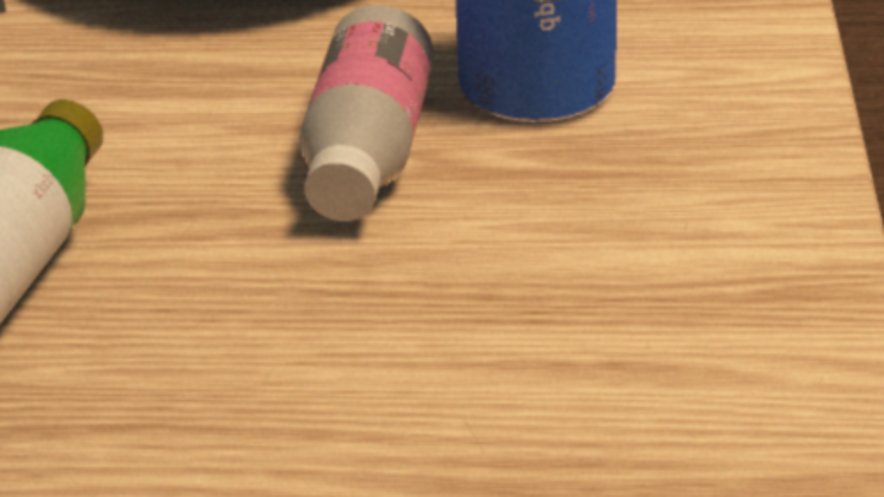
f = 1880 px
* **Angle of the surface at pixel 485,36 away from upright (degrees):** 0
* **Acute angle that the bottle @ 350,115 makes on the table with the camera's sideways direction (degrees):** 82
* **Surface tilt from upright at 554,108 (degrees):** 1
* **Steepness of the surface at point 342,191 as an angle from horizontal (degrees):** 90
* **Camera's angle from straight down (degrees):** 52
